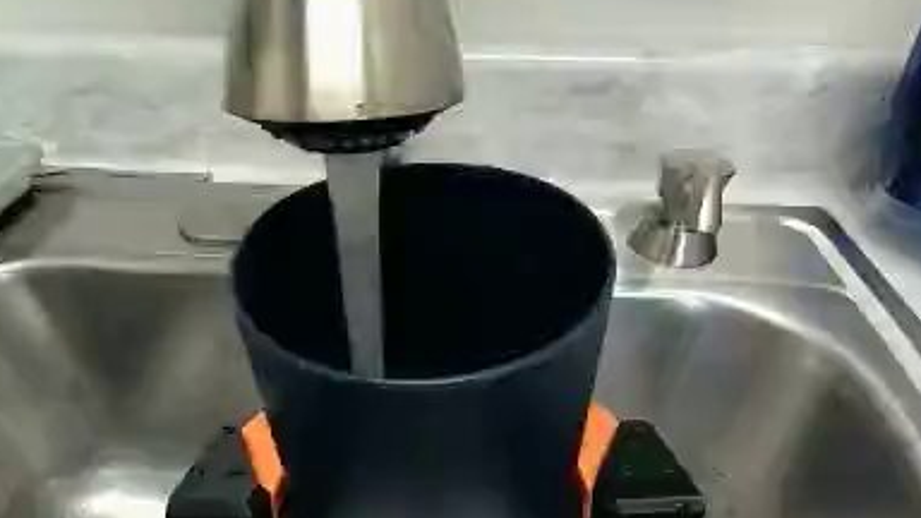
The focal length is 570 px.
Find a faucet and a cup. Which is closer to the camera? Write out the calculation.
Faucet: pixel (675, 231), depth: about 34.4 cm
Cup: pixel (435, 466), depth: about 10.0 cm
Compare the depths: 10.0 < 34.4
Closer to the camera: cup
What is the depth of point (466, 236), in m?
0.162
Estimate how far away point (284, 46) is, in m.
0.111
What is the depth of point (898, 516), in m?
0.249
